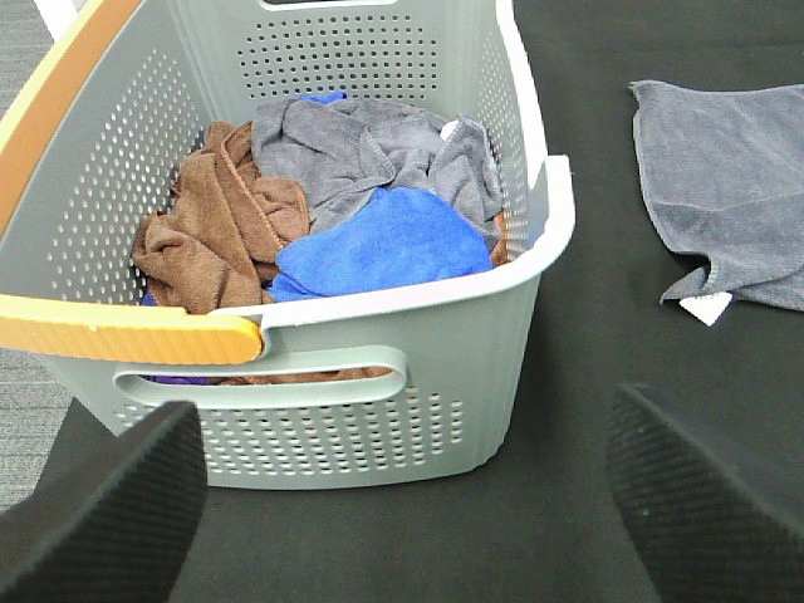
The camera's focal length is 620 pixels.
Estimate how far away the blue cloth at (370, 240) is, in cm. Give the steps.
Physical size ≈ 13.5 cm
Edge pixels: (278, 256), (471, 224)
Apparent size = sqrt((471 - 278)^2 + (256 - 224)^2) = 196 px
Depth = focal length * physical size / apparent size = 620 * 13.5 / 196 = 42.7 cm
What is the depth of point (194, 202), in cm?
44.7
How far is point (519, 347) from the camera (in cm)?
28.1
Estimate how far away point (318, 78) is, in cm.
55.3
